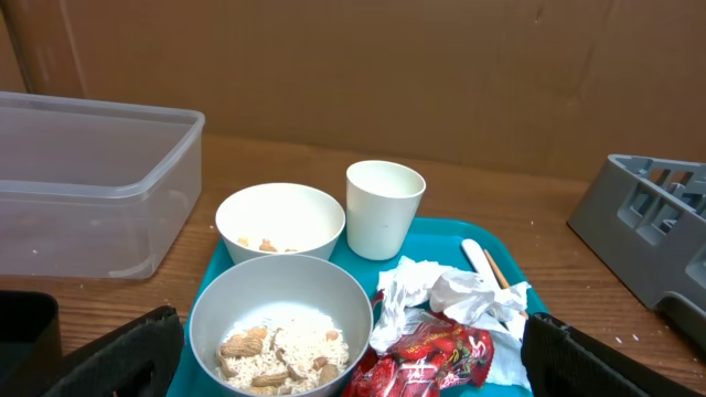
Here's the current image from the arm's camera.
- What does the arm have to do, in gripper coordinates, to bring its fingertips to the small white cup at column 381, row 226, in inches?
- 1.0 in right, 3.9 in down and 8.6 in forward
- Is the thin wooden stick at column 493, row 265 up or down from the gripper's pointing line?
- Down
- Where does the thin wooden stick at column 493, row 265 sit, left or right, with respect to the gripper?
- Right
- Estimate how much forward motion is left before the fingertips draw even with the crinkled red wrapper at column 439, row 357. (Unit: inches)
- 3.1 in
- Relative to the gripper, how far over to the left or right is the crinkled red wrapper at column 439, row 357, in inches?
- 2.0 in right
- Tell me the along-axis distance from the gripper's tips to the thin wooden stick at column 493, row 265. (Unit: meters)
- 0.240 m
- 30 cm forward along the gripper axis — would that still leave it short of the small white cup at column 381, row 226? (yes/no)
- No
